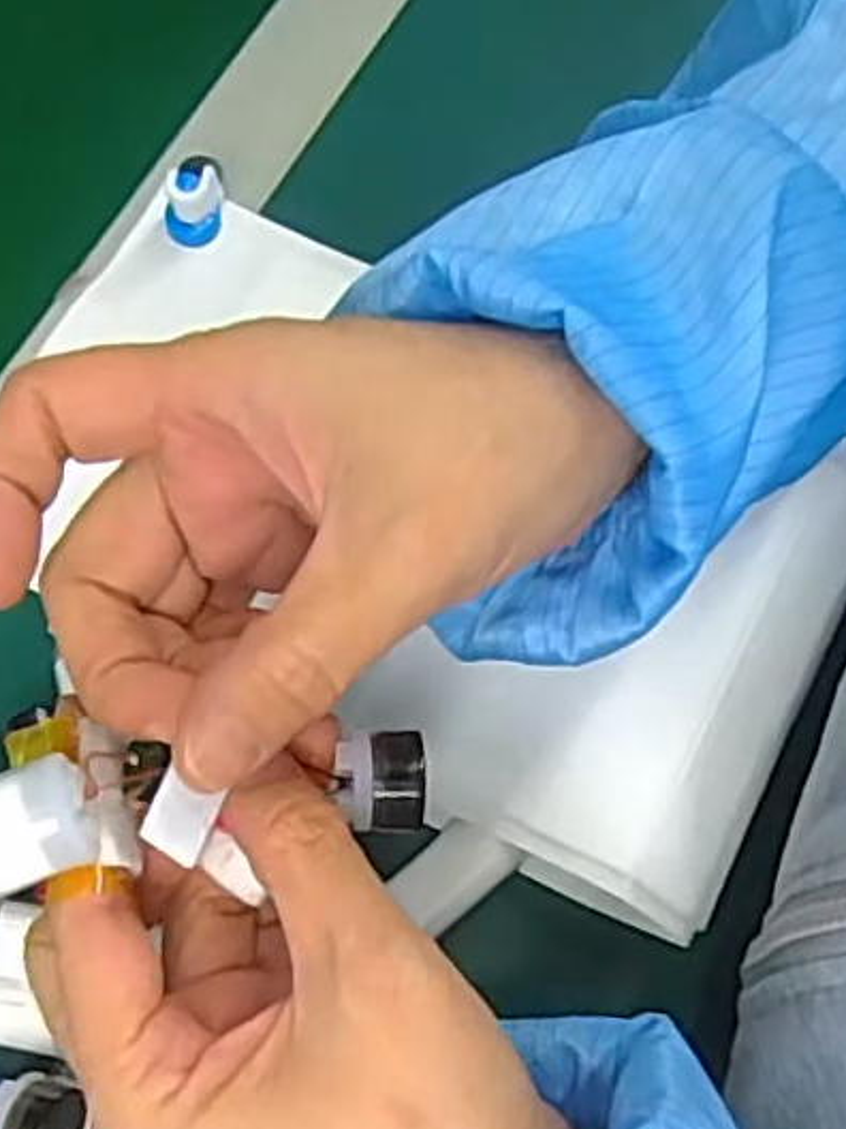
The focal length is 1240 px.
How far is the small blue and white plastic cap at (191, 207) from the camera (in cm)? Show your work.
Edges: (195, 155), (193, 249)
Real size ≈ 3.1 cm
Apparent size = √((195 − 193)² + (249 − 155)²) = 94 px
Depth = focal length × real size / apparent size = 1240 × 3.1 / 94 = 40.9 cm
